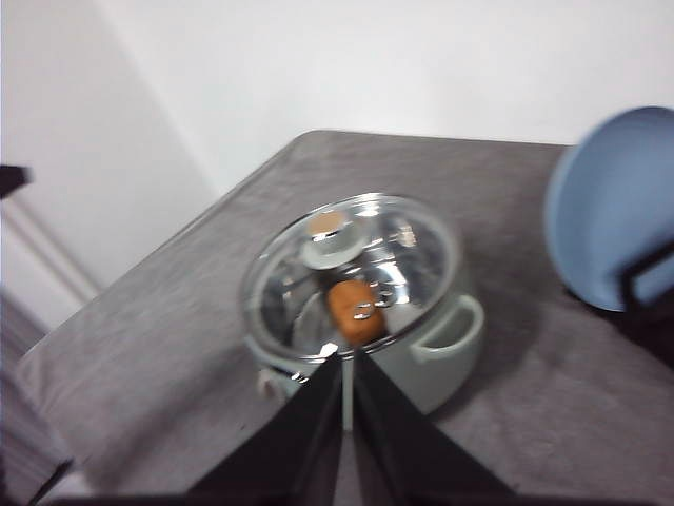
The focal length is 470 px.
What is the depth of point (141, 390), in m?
0.65
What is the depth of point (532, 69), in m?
0.73
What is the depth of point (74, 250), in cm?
157.0
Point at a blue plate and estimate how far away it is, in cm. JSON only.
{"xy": [609, 199], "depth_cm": 47.4}
